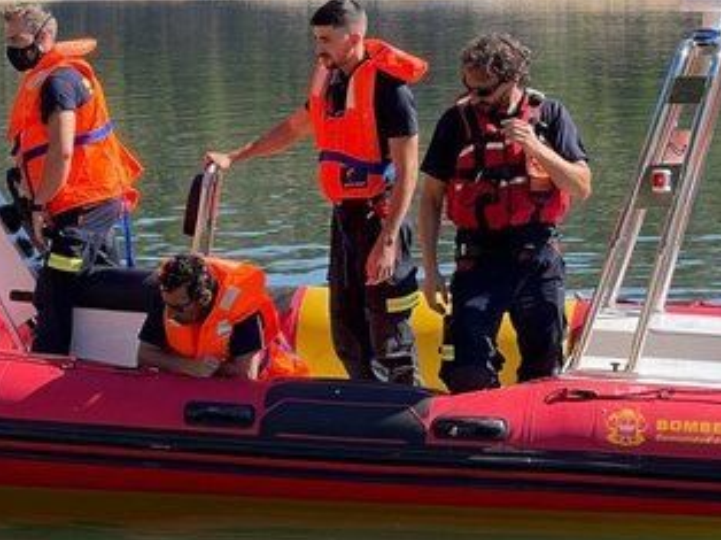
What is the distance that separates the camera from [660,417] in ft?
22.4

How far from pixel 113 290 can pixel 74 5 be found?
193 feet

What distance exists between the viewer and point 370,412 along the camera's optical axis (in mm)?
7015

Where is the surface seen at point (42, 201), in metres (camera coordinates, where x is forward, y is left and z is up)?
(7.35, 1.22, 0.26)

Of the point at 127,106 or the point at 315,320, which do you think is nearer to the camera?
the point at 315,320

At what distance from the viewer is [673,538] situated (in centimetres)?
695

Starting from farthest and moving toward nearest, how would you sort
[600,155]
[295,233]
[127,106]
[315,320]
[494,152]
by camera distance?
[127,106] → [600,155] → [295,233] → [315,320] → [494,152]

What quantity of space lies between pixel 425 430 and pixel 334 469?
37 cm

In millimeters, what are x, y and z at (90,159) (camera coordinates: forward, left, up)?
(7447, 1051, 428)

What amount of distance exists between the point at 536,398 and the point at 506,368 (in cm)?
84

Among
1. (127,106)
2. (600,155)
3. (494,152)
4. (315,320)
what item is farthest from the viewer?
(127,106)

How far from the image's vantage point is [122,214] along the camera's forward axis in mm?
7659

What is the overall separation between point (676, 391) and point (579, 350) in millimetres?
515

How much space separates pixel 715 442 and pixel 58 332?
260 centimetres

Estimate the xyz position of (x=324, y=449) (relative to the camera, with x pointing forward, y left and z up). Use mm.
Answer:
(6999, 130, -646)

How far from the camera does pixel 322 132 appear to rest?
708cm

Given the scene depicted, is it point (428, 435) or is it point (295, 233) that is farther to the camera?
point (295, 233)

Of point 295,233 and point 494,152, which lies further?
point 295,233

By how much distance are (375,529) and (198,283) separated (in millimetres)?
1127

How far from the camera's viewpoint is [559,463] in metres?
6.84

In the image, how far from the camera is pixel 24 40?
24.2 feet

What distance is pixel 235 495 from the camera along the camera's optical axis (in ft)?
23.7

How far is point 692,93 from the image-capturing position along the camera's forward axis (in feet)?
22.8
